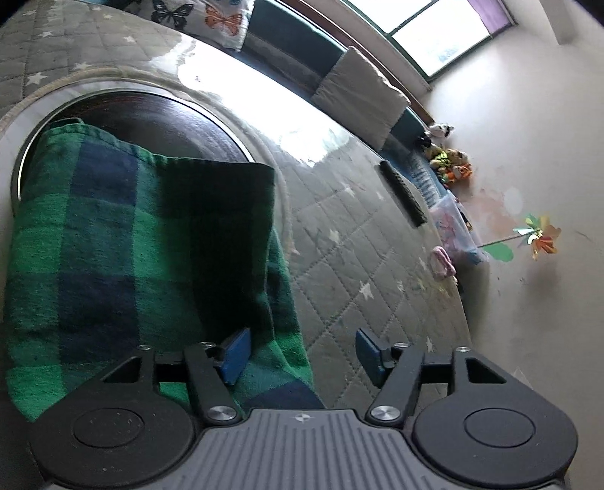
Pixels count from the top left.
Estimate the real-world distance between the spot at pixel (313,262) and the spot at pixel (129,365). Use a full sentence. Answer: Measured point to point, the spot at pixel (313,262) and the spot at pixel (129,365) are 8.5in apart.
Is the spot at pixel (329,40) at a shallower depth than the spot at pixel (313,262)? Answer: no
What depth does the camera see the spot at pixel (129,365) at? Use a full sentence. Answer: Looking through the camera, the spot at pixel (129,365) is about 3.1in away.
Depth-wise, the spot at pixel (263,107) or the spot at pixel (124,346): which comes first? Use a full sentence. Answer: Between the spot at pixel (263,107) and the spot at pixel (124,346), the one that comes first in depth is the spot at pixel (124,346).
